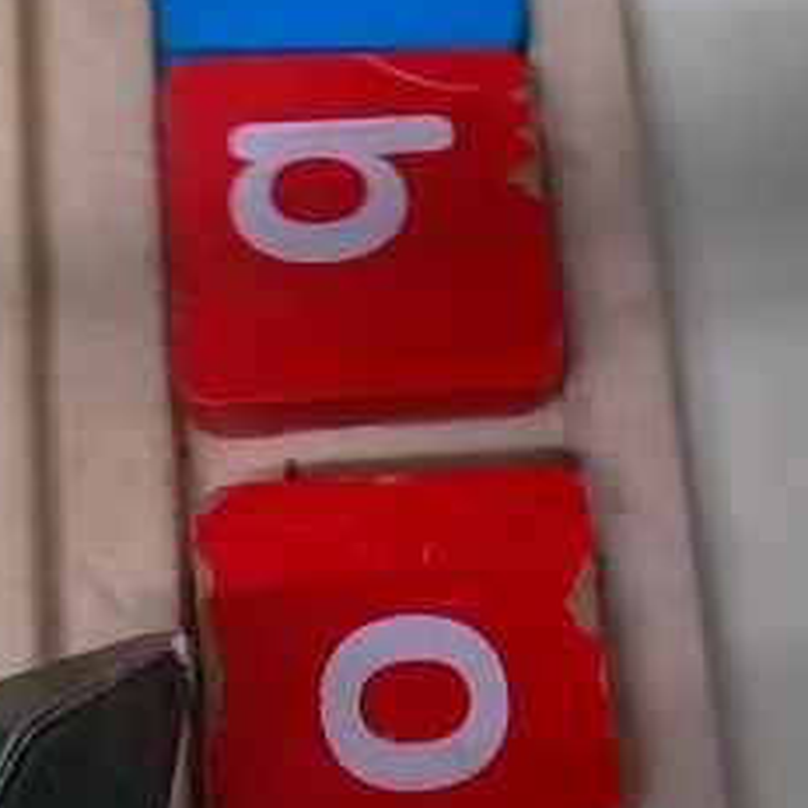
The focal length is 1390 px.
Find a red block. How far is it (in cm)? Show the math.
Position in the image: (404, 641)
Edges: (212, 688), (603, 659)
Size in pixels = √((603 − 212)² + (688 − 659)²) = 392 px
Physical size ≈ 3.1 cm
Distance from the camera = focal length × physical size ÷ size in pixels = 1390 × 3.1 ÷ 392 = 11.0 cm
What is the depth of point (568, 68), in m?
0.131
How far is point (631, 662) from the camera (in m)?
0.119
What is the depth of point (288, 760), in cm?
10.8
